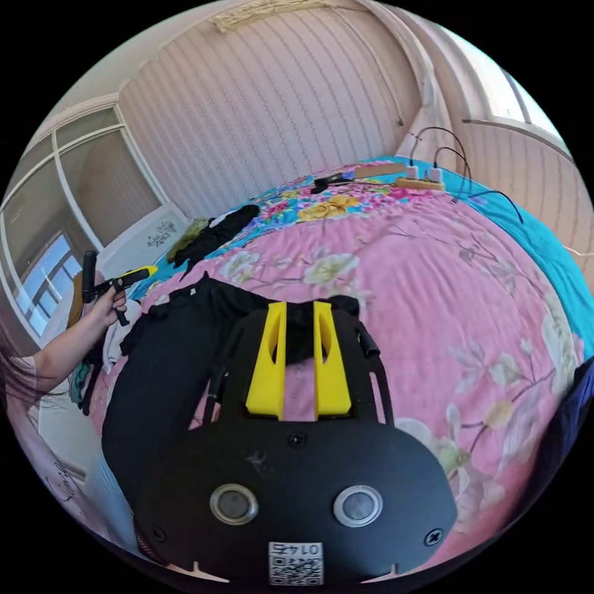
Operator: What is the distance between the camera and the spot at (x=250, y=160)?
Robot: 123.1 centimeters
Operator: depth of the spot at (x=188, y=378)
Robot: 25.5 centimeters
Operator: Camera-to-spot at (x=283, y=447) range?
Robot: 4.1 centimeters
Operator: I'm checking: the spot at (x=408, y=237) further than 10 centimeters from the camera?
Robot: yes
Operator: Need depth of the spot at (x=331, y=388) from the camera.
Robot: 6.5 centimeters
